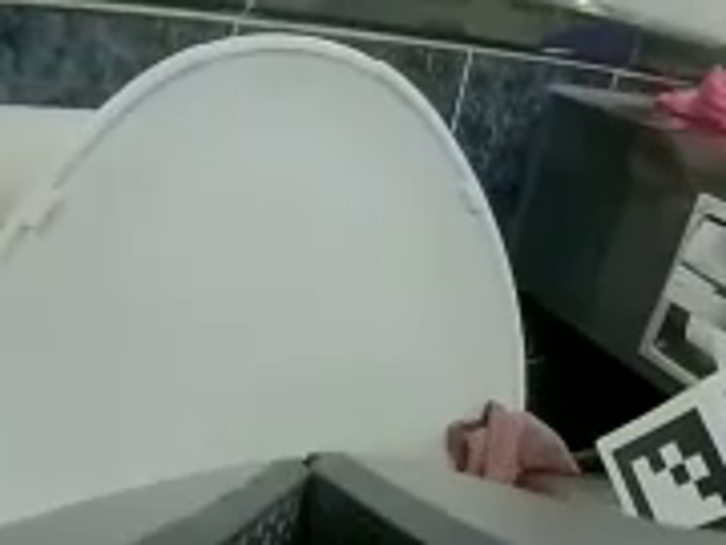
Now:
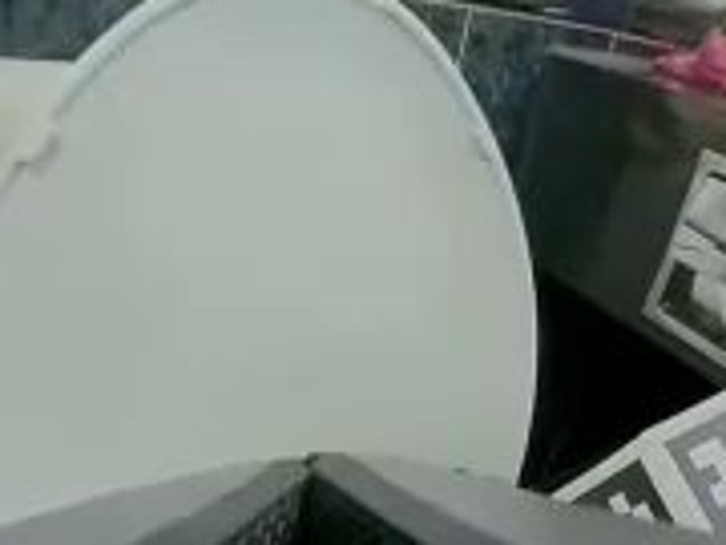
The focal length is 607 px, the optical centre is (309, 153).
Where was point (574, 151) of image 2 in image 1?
[573, 190]
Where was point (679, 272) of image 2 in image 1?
[674, 313]
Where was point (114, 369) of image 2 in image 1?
[115, 414]
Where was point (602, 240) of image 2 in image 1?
[600, 278]
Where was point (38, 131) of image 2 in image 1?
[43, 198]
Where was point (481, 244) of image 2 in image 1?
[472, 294]
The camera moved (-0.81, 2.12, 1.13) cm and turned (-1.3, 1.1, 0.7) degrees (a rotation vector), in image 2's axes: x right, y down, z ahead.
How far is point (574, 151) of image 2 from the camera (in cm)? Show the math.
In image 1: (573, 190)
Lens distortion: too large to triangulate
Depth ≈ 58.5 cm
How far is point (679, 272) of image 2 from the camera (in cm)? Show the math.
In image 1: (674, 313)
Lens distortion: too large to triangulate
Depth ≈ 48.5 cm
